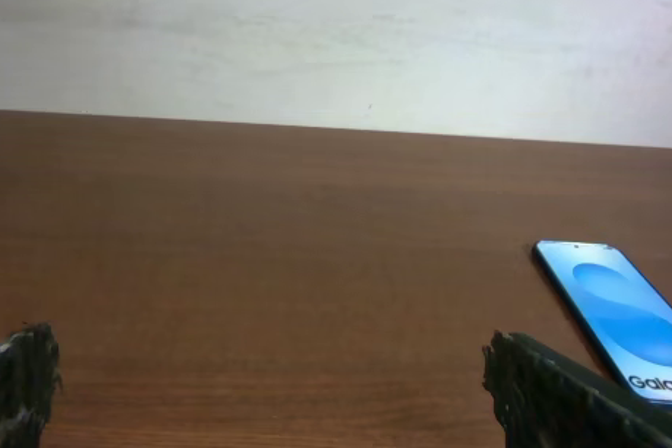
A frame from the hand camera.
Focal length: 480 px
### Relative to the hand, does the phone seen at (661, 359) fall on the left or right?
Right, that's it.

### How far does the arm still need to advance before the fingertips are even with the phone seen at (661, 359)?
159 mm forward.

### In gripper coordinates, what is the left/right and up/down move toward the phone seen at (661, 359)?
Move 253 mm right and 168 mm down.

